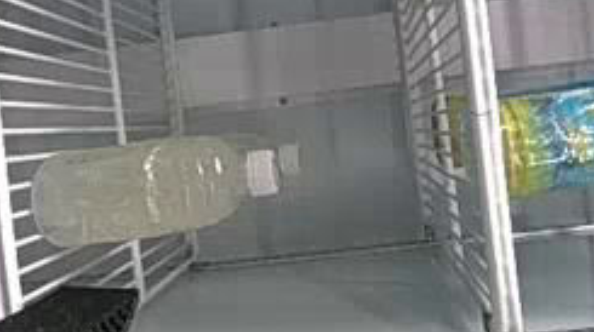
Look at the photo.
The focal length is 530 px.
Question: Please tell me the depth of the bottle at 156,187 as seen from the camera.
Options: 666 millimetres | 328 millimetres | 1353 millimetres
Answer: 328 millimetres

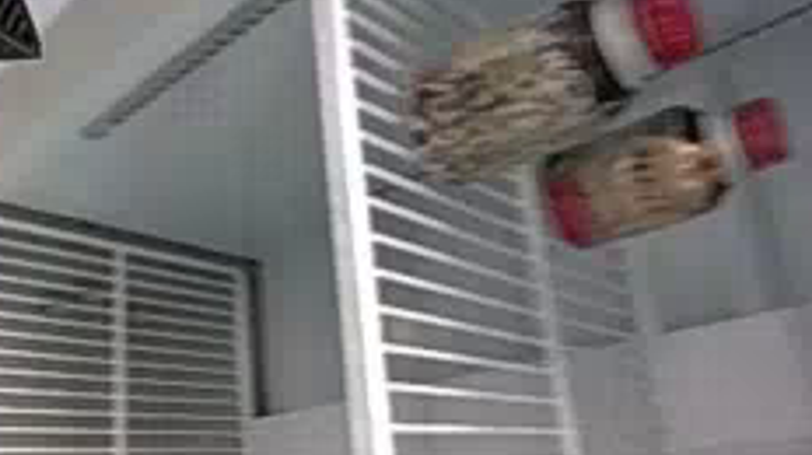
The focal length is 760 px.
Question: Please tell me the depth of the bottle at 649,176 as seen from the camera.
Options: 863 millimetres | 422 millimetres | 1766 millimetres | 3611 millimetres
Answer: 422 millimetres

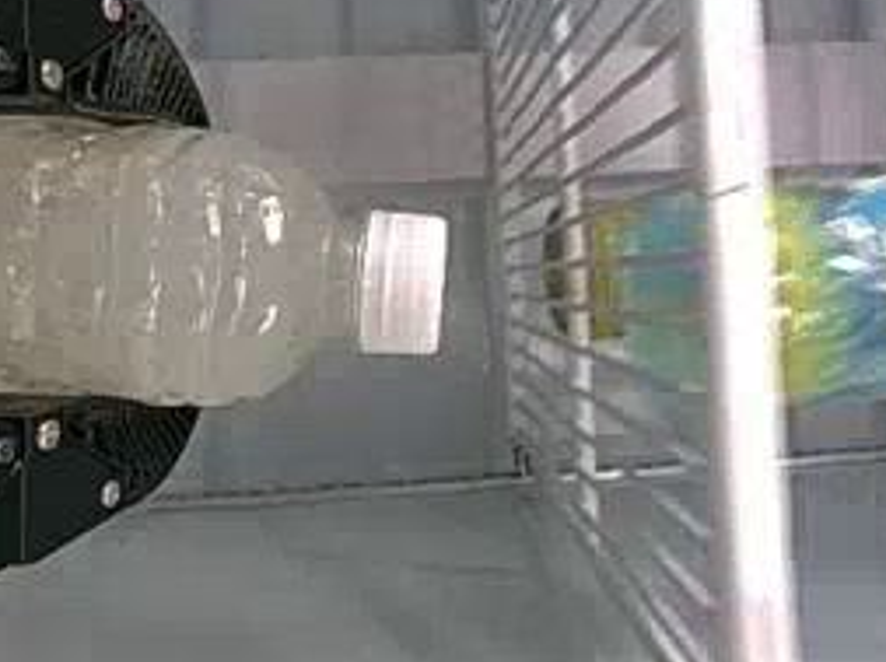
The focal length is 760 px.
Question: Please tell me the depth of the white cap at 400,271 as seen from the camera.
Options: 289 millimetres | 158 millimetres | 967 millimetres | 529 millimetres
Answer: 158 millimetres

